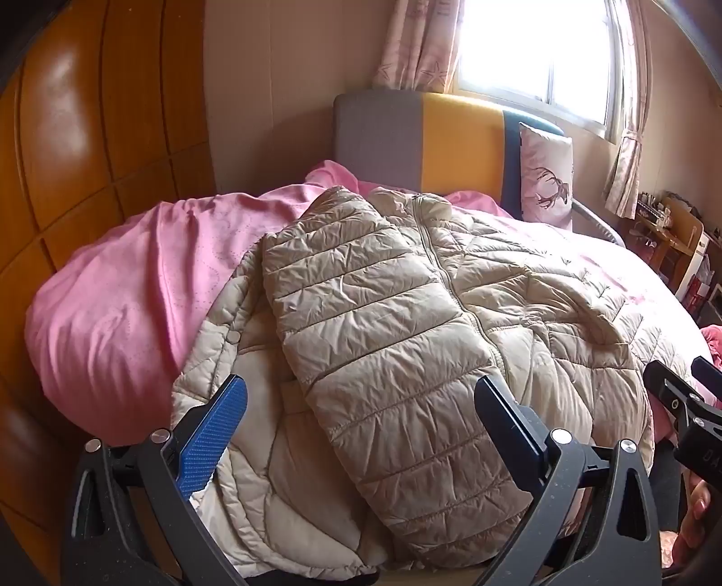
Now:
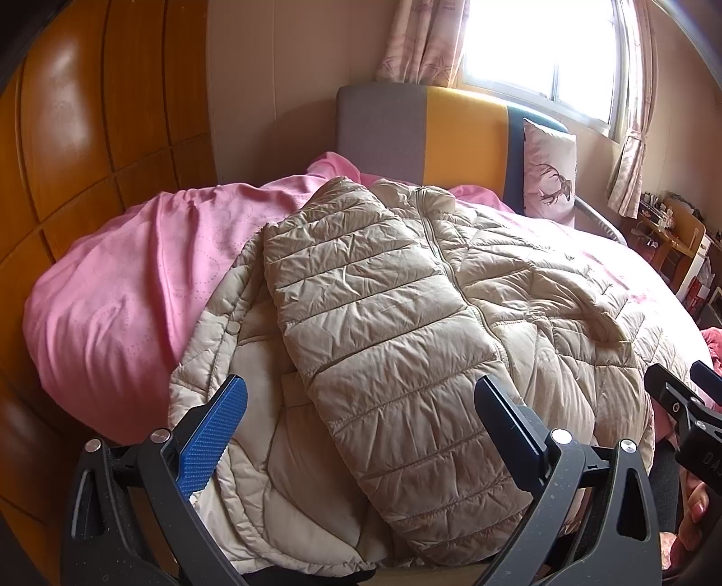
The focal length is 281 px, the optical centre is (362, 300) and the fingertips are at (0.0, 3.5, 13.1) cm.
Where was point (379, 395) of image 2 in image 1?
[376, 401]
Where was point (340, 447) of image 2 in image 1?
[339, 453]
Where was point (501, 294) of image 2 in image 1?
[497, 299]
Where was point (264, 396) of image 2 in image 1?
[263, 403]
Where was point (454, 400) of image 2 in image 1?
[449, 405]
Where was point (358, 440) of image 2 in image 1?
[356, 446]
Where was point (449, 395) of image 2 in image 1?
[445, 401]
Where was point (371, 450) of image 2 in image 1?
[369, 455]
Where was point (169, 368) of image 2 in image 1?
[171, 377]
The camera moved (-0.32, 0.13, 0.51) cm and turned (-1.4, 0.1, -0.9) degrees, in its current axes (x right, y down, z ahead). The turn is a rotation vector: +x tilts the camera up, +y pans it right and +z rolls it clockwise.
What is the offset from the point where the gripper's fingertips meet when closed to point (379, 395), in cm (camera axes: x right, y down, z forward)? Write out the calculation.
Match in image 1: (376, 401)
Lens distortion: small
With the camera's turn undone = (376, 401) rotated by (1.4, -0.1, 0.9) degrees = (374, 394)
Parallax in x = 374 - 379 = -5 px, too small to triangulate
Depth by eye: about 18.5 cm
Right of the camera: about 1.2 cm
Down from the camera: about 6.5 cm
Offset = (right, down, depth) - fingertips = (1.2, 6.5, 18.5) - (0.0, 3.5, 13.1) = (1.2, 3.0, 5.4) cm
Between the fingers? no
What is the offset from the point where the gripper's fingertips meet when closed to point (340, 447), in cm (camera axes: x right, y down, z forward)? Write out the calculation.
Match in image 1: (339, 453)
Lens distortion: too large to triangulate
Depth by eye: about 17.9 cm
Right of the camera: about -1.5 cm
Down from the camera: about 10.4 cm
Offset = (right, down, depth) - fingertips = (-1.5, 10.4, 17.9) - (0.0, 3.5, 13.1) = (-1.5, 6.9, 4.8) cm
Between the fingers? no
